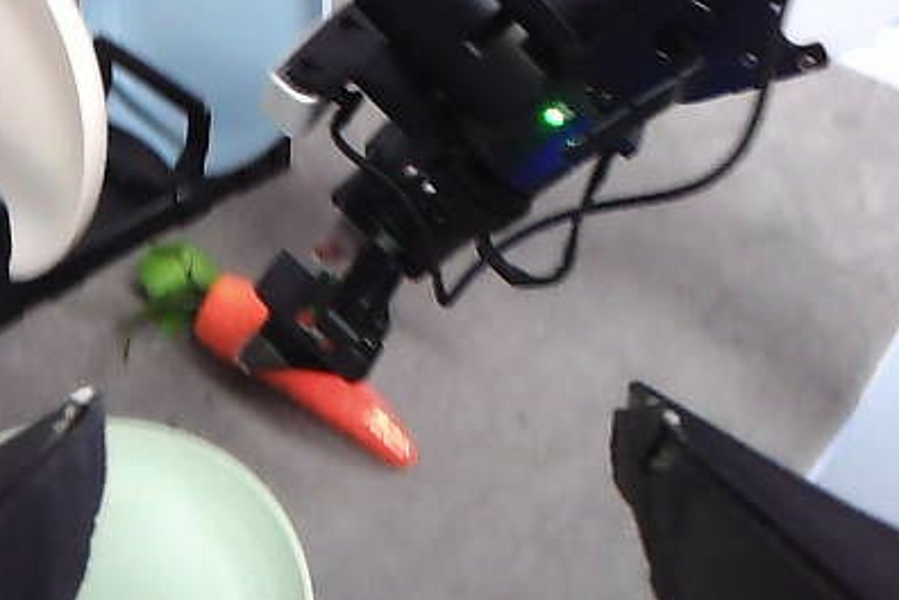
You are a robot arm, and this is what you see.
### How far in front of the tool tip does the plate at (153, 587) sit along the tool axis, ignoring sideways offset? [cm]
25.6 cm more.

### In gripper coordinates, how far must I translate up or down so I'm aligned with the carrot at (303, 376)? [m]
The up/down offset of the carrot at (303, 376) from the tool axis, in gripper coordinates, is 0.192 m down.

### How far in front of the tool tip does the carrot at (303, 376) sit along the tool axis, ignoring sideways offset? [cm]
35.2 cm more.

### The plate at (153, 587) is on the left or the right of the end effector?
left

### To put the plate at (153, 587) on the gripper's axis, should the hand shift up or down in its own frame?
In the tool frame, pointing straight at the plate at (153, 587) requires the gripper to move down.

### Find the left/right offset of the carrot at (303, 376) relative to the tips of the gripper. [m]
For the carrot at (303, 376): 0.032 m to the left.

